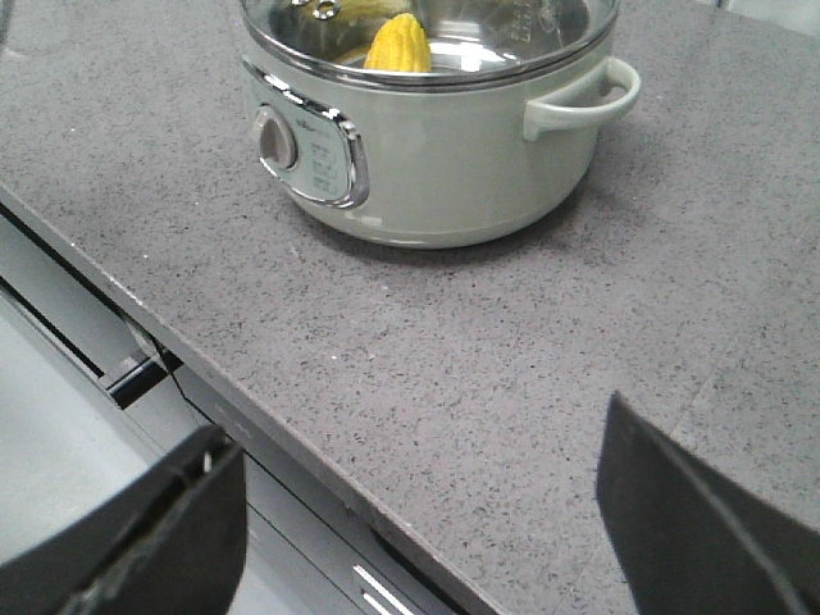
left-right and up-down from the gripper axis to the pot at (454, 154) ... Right 22 mm, up 19 mm
finger alignment to the corn at (400, 48) ... Left 10 mm, up 75 mm
